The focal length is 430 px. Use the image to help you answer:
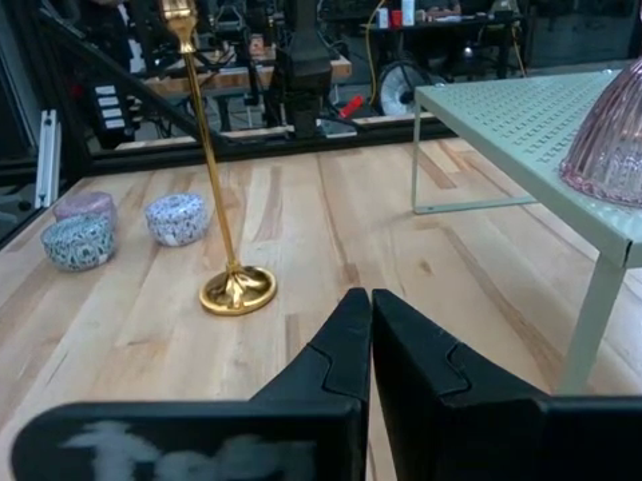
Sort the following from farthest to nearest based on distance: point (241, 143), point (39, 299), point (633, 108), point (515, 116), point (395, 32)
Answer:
point (395, 32)
point (241, 143)
point (39, 299)
point (515, 116)
point (633, 108)

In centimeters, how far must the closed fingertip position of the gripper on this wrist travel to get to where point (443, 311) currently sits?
24.5

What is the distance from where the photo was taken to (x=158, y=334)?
34.4 centimetres

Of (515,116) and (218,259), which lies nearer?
(515,116)

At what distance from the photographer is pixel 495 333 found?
0.31 metres

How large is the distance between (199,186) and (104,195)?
0.14 m

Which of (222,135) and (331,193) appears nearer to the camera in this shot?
(331,193)

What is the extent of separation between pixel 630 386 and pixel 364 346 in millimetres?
271

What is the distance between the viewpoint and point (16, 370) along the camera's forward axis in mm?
323

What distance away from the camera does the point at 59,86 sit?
63.5cm

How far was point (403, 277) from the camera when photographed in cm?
38.4

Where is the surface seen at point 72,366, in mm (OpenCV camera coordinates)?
(-180, 92, 322)

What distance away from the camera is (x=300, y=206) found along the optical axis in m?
0.54

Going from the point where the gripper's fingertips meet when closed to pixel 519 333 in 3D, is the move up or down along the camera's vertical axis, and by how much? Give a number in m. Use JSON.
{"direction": "down", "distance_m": 0.049}

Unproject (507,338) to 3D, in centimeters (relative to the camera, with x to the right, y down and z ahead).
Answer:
(13.4, 7.0, 30.6)

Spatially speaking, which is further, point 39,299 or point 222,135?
point 222,135

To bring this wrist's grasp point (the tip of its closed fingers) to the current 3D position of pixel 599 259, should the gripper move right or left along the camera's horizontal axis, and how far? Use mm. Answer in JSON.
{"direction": "right", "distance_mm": 98}

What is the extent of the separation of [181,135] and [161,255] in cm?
43.9

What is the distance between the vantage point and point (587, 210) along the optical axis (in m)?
0.17

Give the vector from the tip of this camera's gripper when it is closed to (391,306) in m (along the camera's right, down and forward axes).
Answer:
(0.000, -0.004, -0.016)

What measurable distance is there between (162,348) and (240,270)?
91 mm

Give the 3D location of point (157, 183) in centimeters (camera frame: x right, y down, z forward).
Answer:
(-24.1, -8.4, 64.9)

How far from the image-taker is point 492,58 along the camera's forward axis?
353.0 centimetres

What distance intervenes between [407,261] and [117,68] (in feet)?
1.74

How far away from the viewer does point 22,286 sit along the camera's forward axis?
42.5 centimetres

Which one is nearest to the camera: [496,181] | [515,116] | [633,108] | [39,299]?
[633,108]

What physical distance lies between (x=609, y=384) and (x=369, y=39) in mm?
3648
